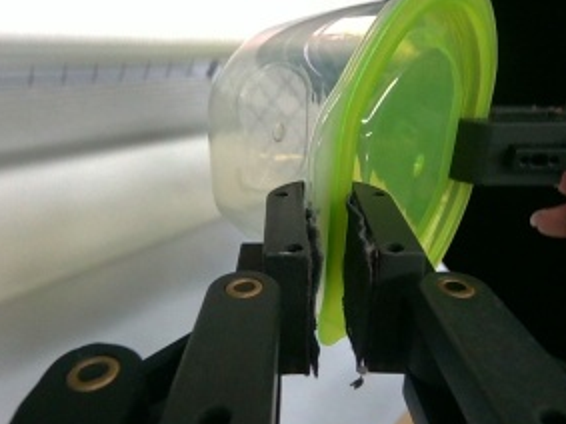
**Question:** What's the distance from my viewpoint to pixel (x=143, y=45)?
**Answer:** 42.5cm

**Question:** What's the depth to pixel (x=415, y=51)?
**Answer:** 14.1cm

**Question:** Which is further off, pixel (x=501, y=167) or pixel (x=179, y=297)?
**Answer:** pixel (x=179, y=297)

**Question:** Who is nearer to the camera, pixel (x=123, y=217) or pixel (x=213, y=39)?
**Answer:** pixel (x=123, y=217)

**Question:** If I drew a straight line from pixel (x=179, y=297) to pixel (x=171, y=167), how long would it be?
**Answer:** 11.0cm

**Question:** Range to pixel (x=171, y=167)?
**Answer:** 36.0cm

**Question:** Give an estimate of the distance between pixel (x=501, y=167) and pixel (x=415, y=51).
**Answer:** 5.3cm

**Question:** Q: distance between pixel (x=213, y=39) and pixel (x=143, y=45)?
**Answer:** 9.8cm

